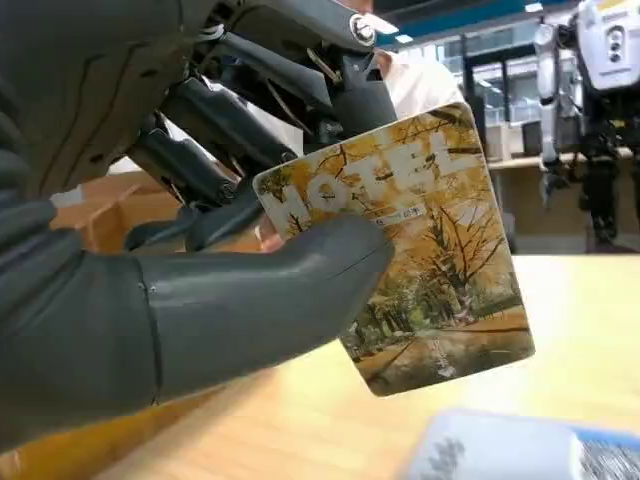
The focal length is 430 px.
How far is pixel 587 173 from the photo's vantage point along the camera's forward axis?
151.2cm

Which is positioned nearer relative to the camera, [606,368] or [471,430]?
[471,430]

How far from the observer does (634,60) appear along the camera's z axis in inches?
50.40

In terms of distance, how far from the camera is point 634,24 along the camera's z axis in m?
1.262

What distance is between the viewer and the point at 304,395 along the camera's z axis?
24.7 cm

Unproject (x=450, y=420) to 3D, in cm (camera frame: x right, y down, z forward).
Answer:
(4.9, 6.8, 15.6)

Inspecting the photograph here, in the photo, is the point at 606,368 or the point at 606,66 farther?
the point at 606,66

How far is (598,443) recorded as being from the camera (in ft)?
0.423

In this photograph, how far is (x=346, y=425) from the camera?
212mm

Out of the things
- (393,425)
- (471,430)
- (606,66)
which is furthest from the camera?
(606,66)

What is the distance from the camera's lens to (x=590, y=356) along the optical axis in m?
0.231

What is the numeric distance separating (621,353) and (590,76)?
1503mm

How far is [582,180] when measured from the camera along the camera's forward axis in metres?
1.531

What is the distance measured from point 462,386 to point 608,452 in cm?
10.5

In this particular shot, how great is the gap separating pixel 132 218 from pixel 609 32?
1601 mm

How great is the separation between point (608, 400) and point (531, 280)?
18.9 cm

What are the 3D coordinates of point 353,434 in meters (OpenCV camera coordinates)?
(0.016, 0.094, 0.205)
